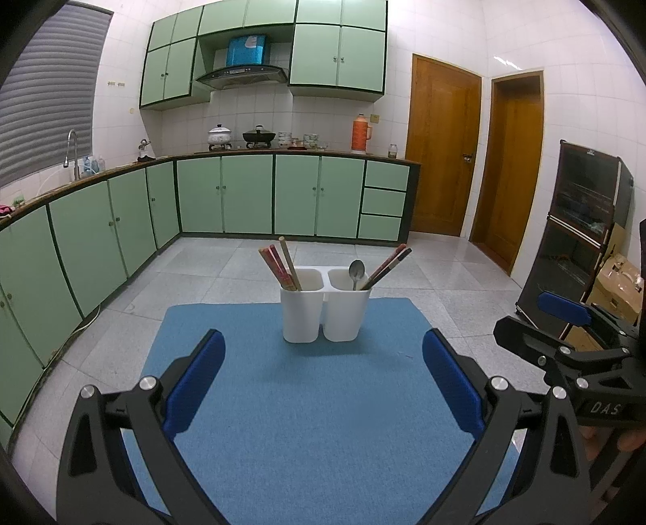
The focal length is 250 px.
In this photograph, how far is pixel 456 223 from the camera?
268.4 centimetres

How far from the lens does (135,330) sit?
1008 mm

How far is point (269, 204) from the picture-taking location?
2043mm

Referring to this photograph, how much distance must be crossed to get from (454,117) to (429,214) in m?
1.20

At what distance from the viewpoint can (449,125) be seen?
2.15 metres

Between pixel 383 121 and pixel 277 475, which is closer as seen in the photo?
pixel 277 475

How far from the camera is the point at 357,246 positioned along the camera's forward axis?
7.182 feet

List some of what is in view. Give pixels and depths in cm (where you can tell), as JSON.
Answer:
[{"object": "black cabinet", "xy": [573, 242]}, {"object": "white two-compartment utensil holder", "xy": [325, 309], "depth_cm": 42.7}, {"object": "metal spoon", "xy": [357, 272], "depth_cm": 44.5}, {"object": "blue mat", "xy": [307, 404], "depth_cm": 32.9}]

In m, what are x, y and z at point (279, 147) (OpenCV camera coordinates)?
(-0.386, -1.023, 1.959)

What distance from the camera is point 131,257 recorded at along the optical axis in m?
1.36

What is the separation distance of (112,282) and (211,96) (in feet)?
6.79

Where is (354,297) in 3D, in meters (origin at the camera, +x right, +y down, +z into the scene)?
(0.050, 0.052, 0.400)

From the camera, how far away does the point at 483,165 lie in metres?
2.23

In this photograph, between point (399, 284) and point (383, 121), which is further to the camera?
point (383, 121)

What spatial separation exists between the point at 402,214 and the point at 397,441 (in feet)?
6.64

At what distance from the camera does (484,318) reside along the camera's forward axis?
133.6 cm

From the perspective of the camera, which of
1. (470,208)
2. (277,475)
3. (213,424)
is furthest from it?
(470,208)

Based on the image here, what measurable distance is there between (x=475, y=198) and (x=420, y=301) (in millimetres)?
1798
